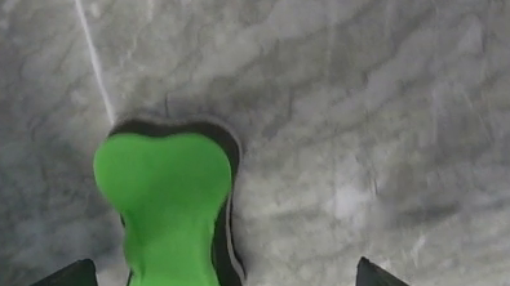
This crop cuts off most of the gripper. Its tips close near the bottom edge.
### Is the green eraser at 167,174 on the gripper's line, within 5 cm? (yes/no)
yes

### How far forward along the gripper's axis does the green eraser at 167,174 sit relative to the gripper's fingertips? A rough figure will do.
about 1 cm

